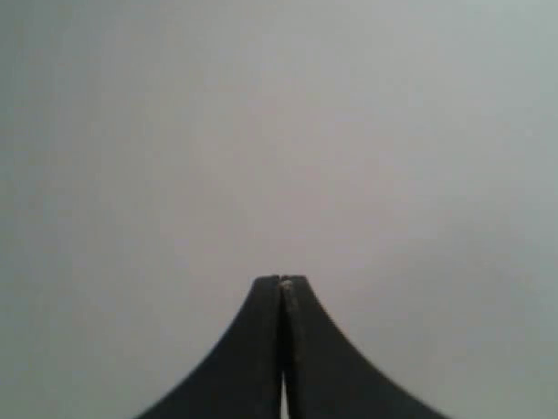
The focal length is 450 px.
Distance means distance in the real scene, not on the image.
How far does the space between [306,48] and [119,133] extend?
17.8 centimetres

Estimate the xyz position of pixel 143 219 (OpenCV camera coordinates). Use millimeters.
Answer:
(-116, 8, 387)

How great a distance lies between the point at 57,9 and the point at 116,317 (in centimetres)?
28.3

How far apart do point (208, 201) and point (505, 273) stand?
233 millimetres

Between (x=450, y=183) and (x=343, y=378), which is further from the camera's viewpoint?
(x=450, y=183)

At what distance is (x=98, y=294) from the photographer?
39.2cm

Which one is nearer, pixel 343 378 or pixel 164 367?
pixel 343 378

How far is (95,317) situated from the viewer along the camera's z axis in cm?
39.2

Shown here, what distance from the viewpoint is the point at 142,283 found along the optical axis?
385 mm

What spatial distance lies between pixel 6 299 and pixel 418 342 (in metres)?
0.353

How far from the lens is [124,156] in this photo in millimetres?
392

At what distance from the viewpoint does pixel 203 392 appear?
2.71 inches

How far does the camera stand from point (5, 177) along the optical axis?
411 millimetres

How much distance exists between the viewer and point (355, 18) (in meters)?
0.364

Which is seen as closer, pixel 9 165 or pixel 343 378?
pixel 343 378

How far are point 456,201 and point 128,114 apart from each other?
281 mm

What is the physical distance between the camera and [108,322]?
39.0 cm

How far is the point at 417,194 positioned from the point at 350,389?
29.5 cm

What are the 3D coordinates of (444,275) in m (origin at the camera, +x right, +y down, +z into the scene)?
(0.123, 0.049, 0.339)

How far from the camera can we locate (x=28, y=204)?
407mm

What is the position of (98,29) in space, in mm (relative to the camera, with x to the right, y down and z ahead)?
(-163, -161, 400)
